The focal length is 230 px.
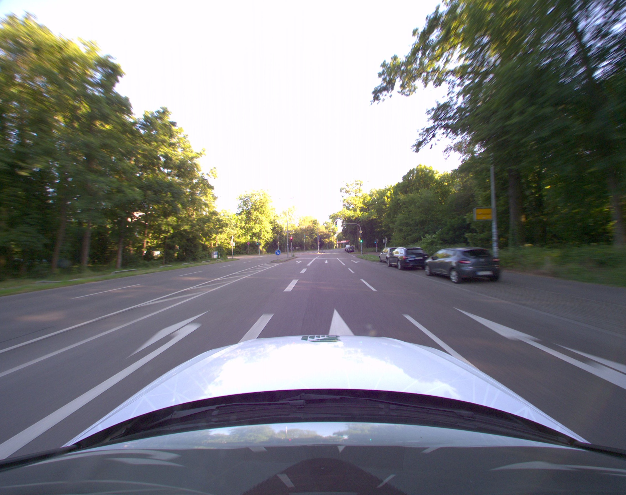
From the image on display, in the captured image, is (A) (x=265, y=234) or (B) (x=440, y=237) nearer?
(B) (x=440, y=237)

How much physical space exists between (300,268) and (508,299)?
1261cm

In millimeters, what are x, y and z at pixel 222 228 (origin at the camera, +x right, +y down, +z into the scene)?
(-13179, -2369, 32345)

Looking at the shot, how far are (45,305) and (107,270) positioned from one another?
1540 centimetres

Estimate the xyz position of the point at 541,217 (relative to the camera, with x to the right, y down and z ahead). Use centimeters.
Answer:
(1360, -170, 1422)

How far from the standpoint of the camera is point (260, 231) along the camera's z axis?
5529cm

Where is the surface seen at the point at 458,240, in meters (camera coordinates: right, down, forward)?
(12.12, -0.46, 20.10)

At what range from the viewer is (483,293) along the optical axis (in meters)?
7.64

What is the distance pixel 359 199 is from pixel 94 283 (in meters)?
47.9

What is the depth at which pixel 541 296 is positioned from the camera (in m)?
6.67

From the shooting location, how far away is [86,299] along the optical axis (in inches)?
299

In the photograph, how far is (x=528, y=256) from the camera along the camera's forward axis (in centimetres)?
1214

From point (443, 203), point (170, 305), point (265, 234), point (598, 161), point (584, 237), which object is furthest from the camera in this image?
point (265, 234)

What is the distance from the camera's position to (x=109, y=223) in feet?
45.6

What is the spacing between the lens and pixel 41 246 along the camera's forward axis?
44.7ft

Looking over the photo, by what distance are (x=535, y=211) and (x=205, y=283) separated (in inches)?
759

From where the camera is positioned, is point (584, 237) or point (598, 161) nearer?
point (598, 161)

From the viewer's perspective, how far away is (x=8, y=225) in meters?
13.1

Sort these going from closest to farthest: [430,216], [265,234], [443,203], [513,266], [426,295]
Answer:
[426,295]
[513,266]
[430,216]
[443,203]
[265,234]

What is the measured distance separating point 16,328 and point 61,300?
11.6 feet

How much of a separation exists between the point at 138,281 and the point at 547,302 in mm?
16004

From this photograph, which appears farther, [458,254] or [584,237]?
[584,237]

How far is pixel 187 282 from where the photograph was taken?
11144mm
